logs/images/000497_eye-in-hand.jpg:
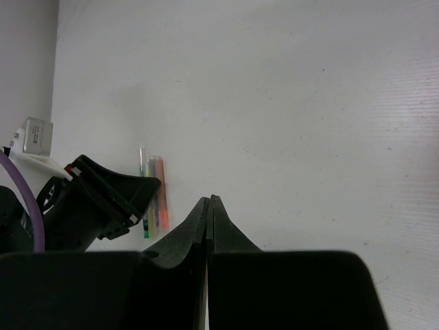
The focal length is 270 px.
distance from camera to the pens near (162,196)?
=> 39.9 centimetres
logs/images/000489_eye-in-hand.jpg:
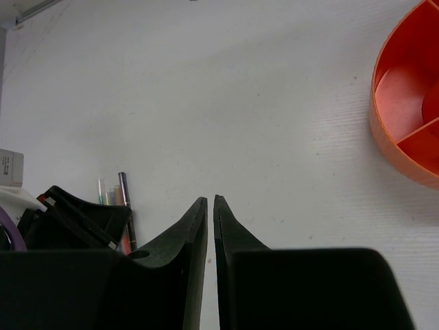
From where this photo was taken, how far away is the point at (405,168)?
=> 20.6 centimetres
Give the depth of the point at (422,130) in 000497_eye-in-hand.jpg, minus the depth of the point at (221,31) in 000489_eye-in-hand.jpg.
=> -13.7 centimetres
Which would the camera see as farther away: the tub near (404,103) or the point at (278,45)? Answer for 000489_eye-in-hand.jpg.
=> The point at (278,45)
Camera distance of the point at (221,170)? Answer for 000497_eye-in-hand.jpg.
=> 34.7 centimetres
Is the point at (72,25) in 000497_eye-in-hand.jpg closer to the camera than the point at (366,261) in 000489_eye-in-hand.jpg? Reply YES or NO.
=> NO
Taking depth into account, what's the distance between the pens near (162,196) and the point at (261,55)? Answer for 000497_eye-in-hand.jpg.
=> 23.4 centimetres
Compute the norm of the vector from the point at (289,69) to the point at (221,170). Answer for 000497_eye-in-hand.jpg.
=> 14.3 centimetres
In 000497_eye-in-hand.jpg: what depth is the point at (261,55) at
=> 32.1 centimetres
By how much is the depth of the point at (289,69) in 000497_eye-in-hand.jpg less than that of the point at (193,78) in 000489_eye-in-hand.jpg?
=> 8.0 centimetres
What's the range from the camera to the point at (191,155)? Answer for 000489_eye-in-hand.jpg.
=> 36.9 centimetres
